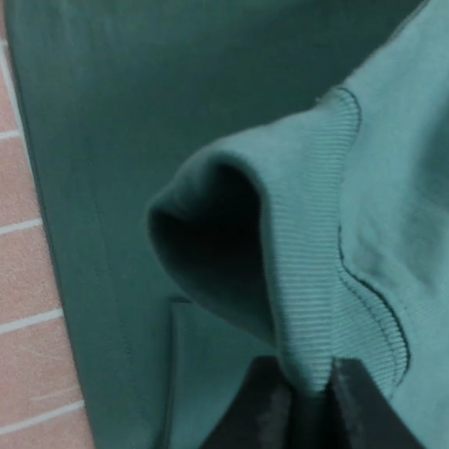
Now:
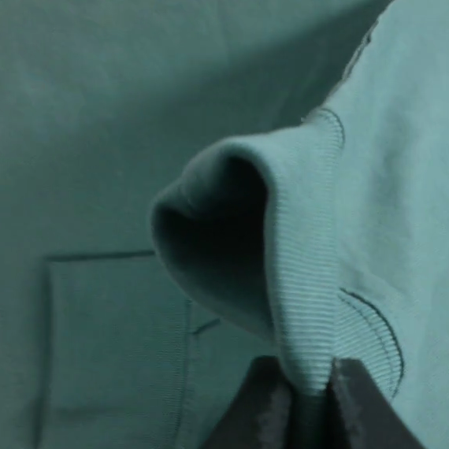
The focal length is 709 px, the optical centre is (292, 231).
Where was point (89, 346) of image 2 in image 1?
[207, 385]
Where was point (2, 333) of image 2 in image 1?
[128, 368]
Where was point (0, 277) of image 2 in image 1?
[128, 315]
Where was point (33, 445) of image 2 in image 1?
out of view
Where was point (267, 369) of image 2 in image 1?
on the gripper
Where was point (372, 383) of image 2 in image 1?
on the gripper
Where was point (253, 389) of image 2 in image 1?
on the gripper
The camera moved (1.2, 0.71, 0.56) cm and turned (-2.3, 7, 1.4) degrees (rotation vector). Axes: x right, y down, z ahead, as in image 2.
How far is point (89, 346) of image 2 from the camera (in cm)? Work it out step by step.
Match in image 1: (207, 385)
Lens distortion: small
Without the rotation = (207, 385) rotated by (2.3, -7, -1.4) degrees = (122, 362)
Parallax in x = 122 - 89 = 33 px
Pixels from centre = 122 - 292 = -170 px
Depth = (focal length × move right - pixels from centre × move ahead) / parallax = (709 × 1.2 - (-170) × 0.56) / 33 = (850.8 - (-95.2)) / 33 = 946 / 33 = 28.7 cm
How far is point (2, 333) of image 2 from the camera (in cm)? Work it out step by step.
Match in image 1: (128, 368)
Lens distortion: small
Without the rotation = (128, 368) rotated by (2.3, -7, -1.4) degrees = (38, 348)
Parallax in x = 38 - 2 = 36 px
Pixels from centre = 38 - 292 = -254 px
Depth = (focal length × move right - pixels from centre × move ahead) / parallax = (709 × 1.2 - (-254) × 0.56) / 36 = (850.8 - (-142.24)) / 36 = 993.04 / 36 = 27.6 cm
